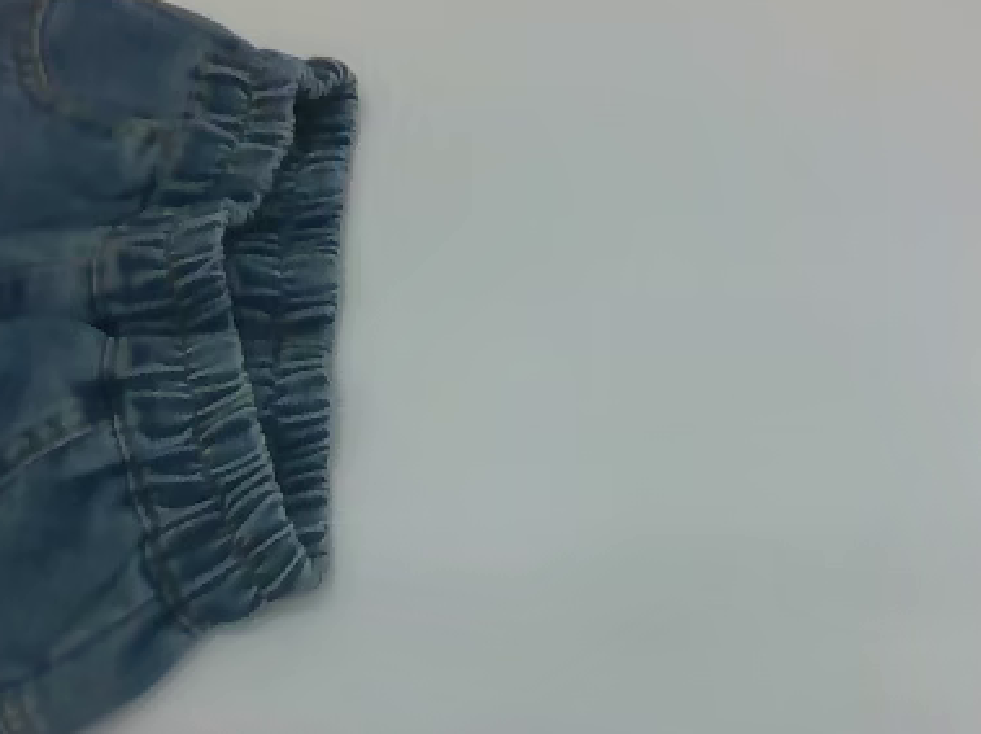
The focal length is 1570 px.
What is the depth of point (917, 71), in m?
0.57
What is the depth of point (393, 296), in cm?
53.2
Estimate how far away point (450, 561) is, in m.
0.47
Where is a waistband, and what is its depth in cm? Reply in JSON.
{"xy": [229, 377], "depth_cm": 49.2}
